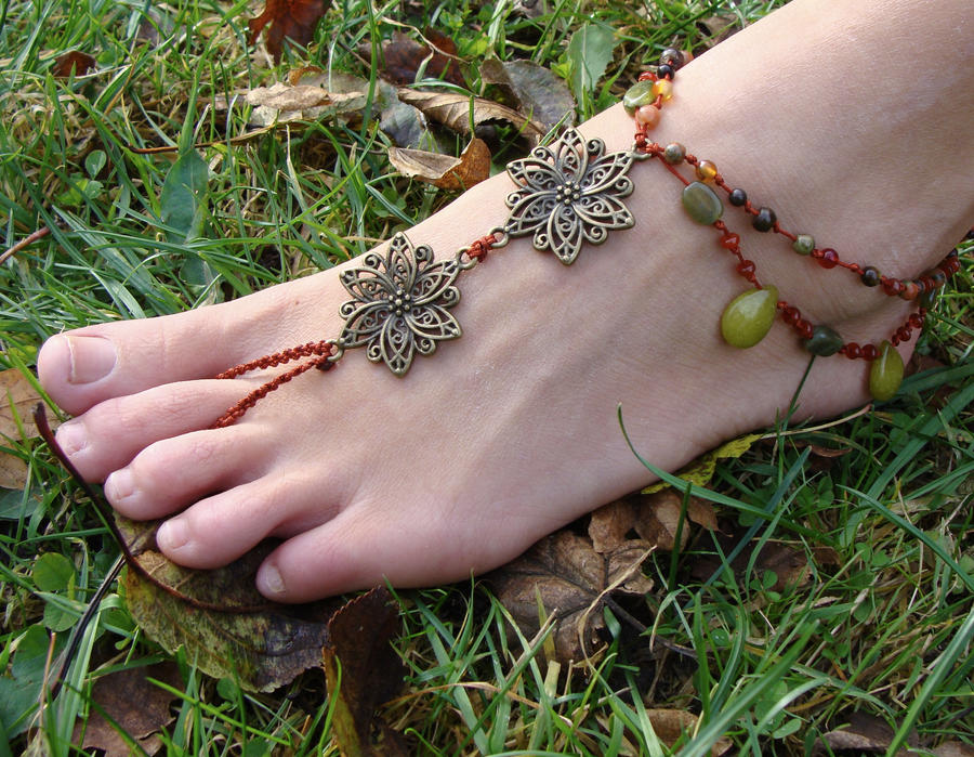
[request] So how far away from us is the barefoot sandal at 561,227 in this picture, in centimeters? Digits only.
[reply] 30.9
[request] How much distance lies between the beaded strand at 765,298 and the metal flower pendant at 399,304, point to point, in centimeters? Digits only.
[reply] 9.2
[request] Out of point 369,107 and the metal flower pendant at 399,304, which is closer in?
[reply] metal flower pendant at 399,304
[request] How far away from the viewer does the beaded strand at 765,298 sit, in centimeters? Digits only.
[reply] 31.1
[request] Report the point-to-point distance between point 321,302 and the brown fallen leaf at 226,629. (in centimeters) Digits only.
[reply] 8.7
